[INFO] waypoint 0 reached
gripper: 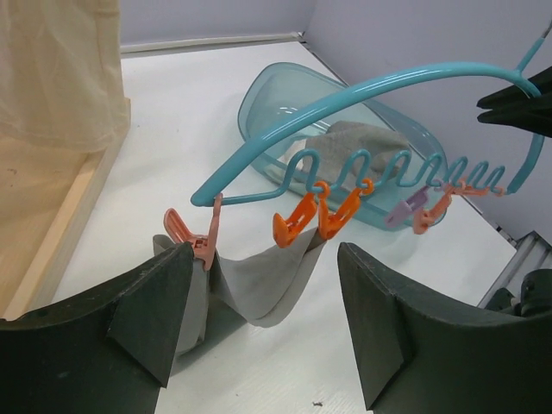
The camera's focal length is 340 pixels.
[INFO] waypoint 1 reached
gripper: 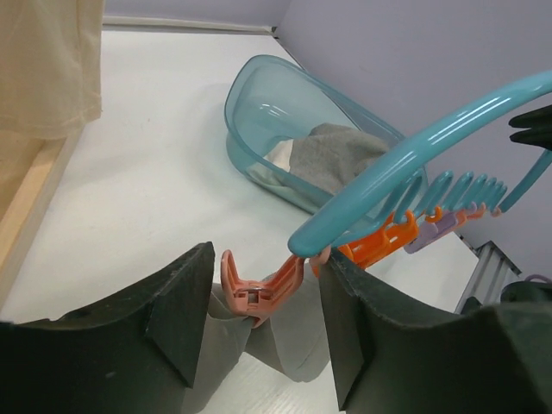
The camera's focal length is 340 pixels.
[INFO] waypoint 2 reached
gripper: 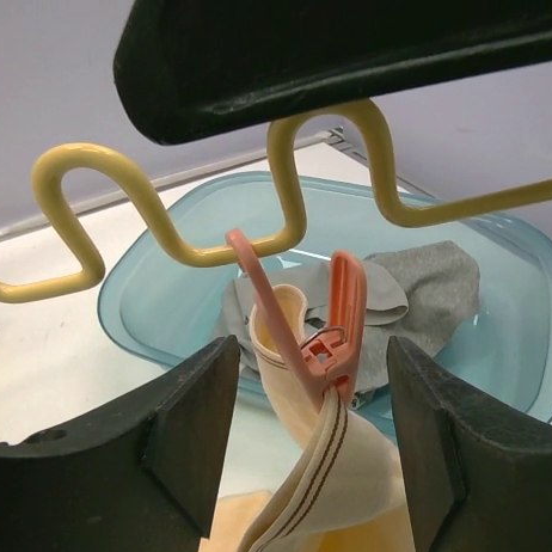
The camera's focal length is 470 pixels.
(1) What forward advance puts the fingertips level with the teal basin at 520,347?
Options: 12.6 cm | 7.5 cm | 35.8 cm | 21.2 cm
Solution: 12.6 cm
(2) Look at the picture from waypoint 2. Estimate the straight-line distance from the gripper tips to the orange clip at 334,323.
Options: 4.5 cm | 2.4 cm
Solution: 2.4 cm
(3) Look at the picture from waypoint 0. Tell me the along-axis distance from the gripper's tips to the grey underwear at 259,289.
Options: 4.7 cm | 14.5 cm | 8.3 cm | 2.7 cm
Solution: 4.7 cm
